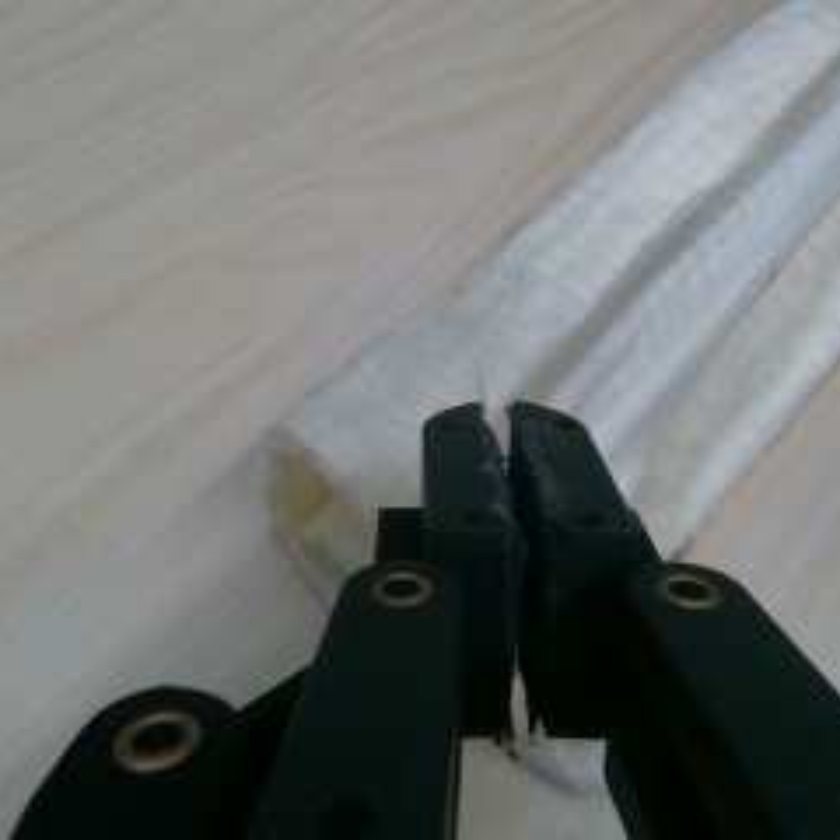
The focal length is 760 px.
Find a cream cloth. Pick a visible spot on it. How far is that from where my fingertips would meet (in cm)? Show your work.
Where the fingertips would meet: pixel (495, 470), depth ≈ 11.4 cm
Cream cloth: pixel (782, 155), depth ≈ 19.9 cm
Ahead = object depth - fingertip depth = 19.9 - 11.4 = 8.5 cm
Right of the fingertips ≈ 8.3 cm
Down from the fingertips ≈ -7.7 cm
Straight-line distance = sqrt(ahead^2 + right^2 + down^2) = sqrt(8.5^2 + 8.3^2 + (-7.7)^2) = 14.2 cm
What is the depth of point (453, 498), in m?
0.086
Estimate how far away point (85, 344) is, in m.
0.172
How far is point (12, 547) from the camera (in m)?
0.149
